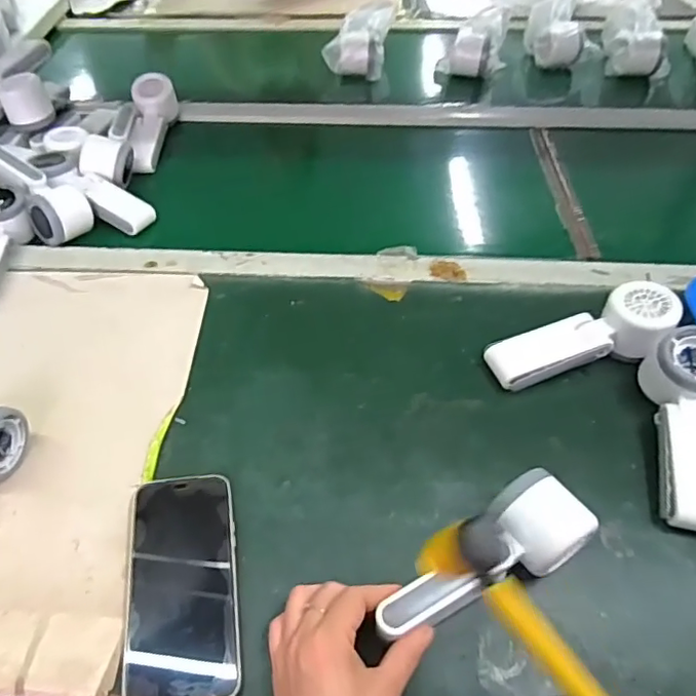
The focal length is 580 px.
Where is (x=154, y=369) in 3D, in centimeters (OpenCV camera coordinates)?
(-18.3, 2.0, 53.3)

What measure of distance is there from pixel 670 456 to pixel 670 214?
1.028 m

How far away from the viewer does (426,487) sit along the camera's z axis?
18.78 inches

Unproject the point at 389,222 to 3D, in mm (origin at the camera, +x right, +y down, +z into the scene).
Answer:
(115, -366, 1748)

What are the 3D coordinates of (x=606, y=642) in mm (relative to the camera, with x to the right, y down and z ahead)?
(172, 199, 408)

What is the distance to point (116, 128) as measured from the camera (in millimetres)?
756

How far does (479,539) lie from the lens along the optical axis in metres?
0.279

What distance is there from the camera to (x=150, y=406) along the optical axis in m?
0.508

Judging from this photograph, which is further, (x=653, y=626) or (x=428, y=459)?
(x=428, y=459)

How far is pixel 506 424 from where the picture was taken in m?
0.520

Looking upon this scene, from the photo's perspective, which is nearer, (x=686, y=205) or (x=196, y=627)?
(x=196, y=627)

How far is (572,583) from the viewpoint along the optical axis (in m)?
0.432

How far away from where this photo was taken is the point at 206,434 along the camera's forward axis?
497 mm

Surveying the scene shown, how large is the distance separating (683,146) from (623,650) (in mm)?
1124

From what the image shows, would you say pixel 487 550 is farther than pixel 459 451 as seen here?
No

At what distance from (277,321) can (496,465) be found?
0.806 feet

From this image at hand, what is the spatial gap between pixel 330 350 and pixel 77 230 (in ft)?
1.111

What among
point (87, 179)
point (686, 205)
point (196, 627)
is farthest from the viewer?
point (686, 205)

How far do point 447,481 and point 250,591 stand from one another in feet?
0.586

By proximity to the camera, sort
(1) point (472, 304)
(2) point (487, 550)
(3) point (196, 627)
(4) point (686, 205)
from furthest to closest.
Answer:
(4) point (686, 205) → (1) point (472, 304) → (3) point (196, 627) → (2) point (487, 550)

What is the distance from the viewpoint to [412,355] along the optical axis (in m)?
0.563

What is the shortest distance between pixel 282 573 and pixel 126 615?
113 millimetres

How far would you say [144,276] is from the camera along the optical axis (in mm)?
617
